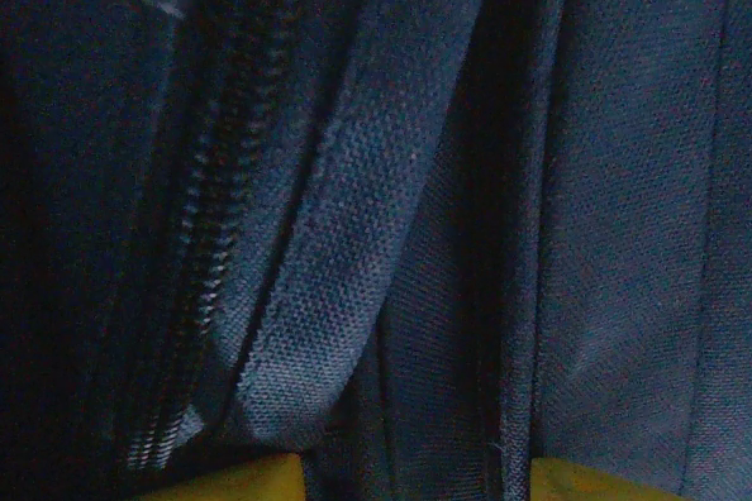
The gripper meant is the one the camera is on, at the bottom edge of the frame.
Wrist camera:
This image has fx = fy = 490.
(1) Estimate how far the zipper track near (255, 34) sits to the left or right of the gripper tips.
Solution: left 1.8 cm
